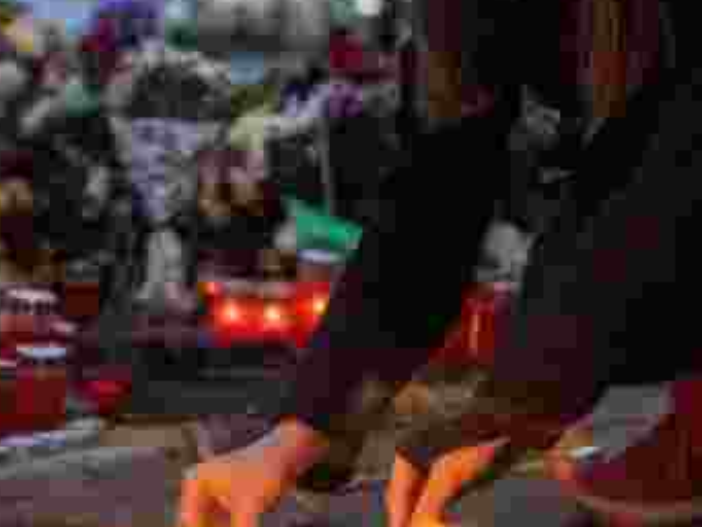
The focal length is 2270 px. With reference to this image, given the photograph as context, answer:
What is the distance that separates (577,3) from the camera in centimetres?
330

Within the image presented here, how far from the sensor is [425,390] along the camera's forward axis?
556 cm

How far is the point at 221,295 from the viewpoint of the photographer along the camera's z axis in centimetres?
600

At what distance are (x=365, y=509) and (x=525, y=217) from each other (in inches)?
103

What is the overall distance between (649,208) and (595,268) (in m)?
0.12

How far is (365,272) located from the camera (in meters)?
3.42

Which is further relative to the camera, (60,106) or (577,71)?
(60,106)

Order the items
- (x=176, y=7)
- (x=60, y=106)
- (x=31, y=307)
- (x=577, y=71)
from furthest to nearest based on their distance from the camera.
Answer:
1. (x=176, y=7)
2. (x=60, y=106)
3. (x=31, y=307)
4. (x=577, y=71)

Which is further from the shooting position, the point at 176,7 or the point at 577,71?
the point at 176,7

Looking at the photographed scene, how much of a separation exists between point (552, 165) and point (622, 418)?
0.71 meters

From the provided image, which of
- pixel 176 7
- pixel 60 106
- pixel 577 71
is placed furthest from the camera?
pixel 176 7

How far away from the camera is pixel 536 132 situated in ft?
20.1

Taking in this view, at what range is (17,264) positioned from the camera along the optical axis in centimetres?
676

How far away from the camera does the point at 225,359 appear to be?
5.96 metres

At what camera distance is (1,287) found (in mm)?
6730

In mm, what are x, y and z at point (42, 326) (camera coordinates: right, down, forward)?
(-737, 150, 5395)

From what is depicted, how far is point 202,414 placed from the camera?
5.28 m

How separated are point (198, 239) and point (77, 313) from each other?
502 millimetres

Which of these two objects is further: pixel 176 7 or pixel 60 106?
pixel 176 7

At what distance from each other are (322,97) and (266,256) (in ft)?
1.68

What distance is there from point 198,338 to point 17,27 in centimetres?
155

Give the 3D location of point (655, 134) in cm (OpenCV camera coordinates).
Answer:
(44, -19, 328)

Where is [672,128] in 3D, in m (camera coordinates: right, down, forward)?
(0.46, -0.19, 3.23)
